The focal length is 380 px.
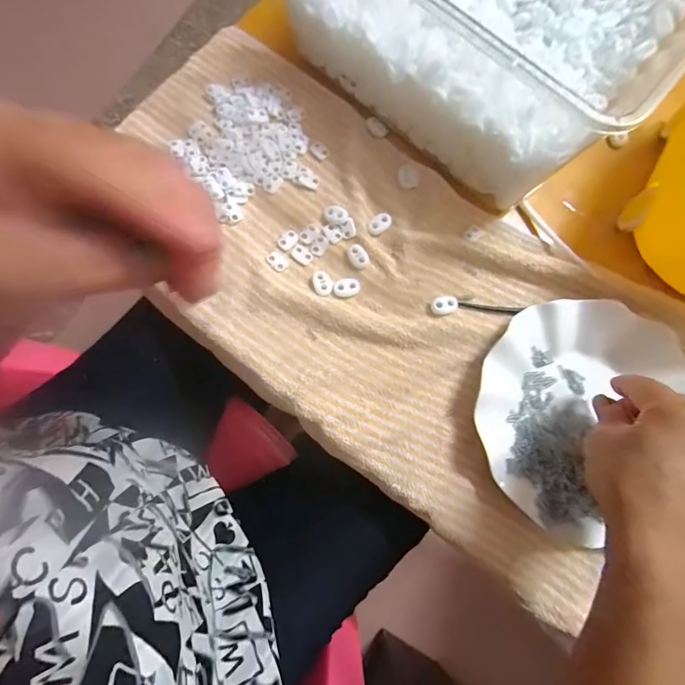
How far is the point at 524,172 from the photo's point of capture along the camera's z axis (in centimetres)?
28.0

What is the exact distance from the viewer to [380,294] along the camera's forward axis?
1.077ft

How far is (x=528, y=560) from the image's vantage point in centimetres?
29.3

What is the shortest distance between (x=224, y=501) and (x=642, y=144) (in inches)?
21.03

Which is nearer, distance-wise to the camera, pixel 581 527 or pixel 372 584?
pixel 581 527

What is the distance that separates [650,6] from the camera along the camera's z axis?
32.2cm

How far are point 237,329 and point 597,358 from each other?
0.31 metres

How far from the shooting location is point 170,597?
20.8cm

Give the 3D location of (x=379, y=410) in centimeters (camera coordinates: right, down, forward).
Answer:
(3.1, 5.6, 31.0)

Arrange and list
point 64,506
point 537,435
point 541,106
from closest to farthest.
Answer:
1. point 64,506
2. point 541,106
3. point 537,435

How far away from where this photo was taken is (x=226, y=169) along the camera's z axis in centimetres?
34.1

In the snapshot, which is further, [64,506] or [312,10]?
[312,10]

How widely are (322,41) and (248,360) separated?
0.28 m

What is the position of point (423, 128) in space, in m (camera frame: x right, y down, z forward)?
(0.068, -0.180, 0.315)

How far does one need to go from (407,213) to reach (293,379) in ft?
0.60

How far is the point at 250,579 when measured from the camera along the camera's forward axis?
312mm

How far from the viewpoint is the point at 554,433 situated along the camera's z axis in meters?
0.31

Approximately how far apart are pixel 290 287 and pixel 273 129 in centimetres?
15.8

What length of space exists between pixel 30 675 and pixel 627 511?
288 millimetres

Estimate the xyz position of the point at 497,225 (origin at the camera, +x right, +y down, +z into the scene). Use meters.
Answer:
(0.142, -0.107, 0.343)

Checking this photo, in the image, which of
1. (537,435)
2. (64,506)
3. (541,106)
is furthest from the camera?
(537,435)

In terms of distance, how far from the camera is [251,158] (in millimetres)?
347
